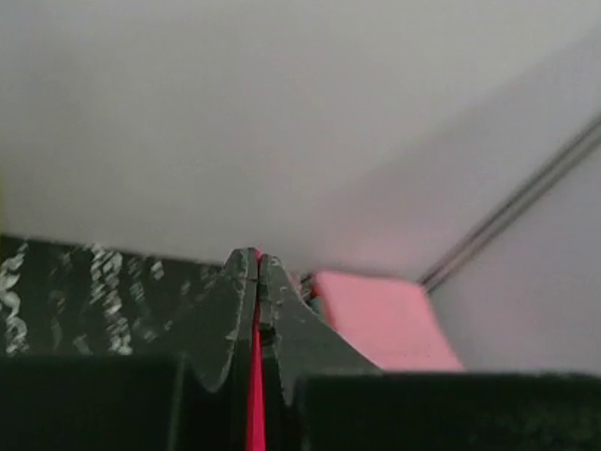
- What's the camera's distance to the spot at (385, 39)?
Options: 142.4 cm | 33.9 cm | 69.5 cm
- 69.5 cm
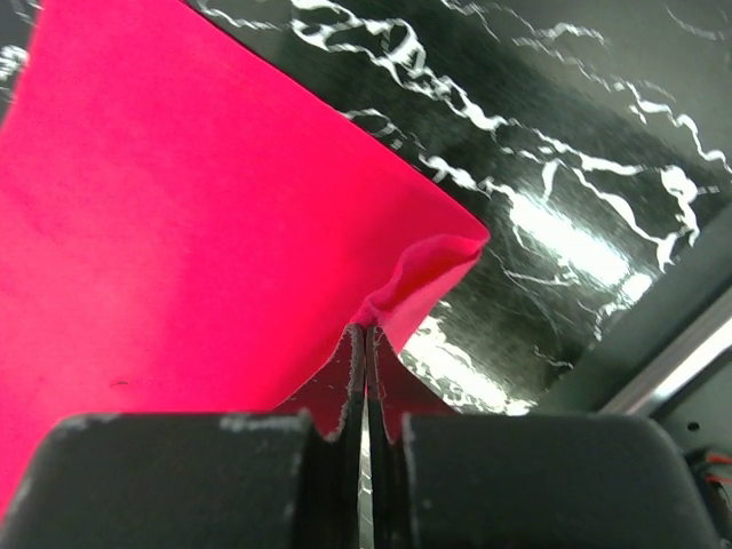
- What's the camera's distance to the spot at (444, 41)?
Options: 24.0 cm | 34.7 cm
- 24.0 cm
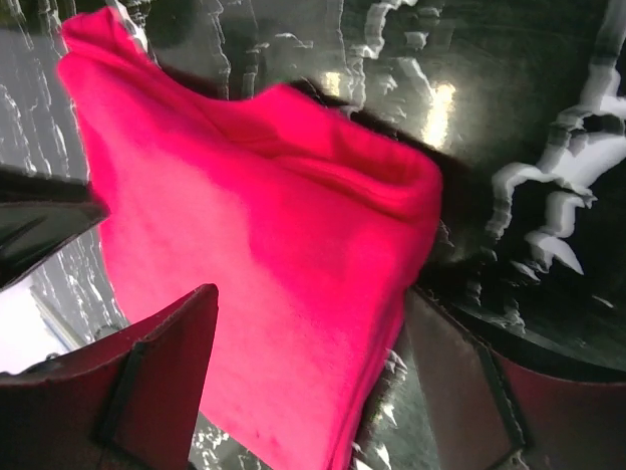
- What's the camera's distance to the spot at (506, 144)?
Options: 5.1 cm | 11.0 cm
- 11.0 cm
